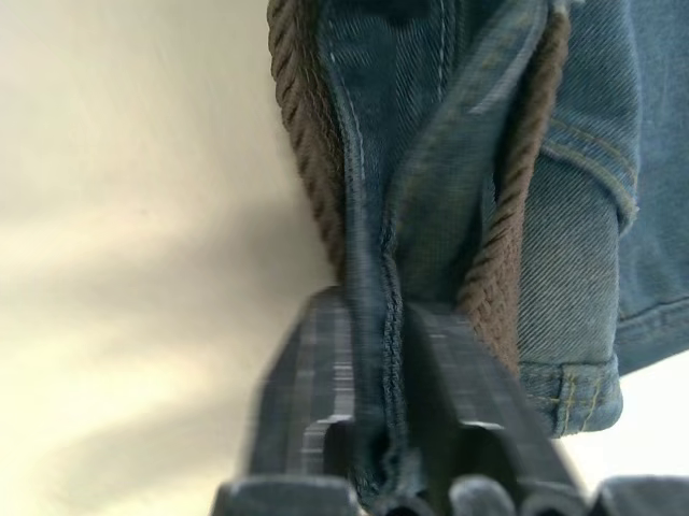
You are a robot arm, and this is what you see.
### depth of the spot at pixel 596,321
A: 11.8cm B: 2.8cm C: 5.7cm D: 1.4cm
A

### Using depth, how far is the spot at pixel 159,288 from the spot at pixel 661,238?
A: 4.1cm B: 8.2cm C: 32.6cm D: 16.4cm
D

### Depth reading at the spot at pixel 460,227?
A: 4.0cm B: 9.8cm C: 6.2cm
B

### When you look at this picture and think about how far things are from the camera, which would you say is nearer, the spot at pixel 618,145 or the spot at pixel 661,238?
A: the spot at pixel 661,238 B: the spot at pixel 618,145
B

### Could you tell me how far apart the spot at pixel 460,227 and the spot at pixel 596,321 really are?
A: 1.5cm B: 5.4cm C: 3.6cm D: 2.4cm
B

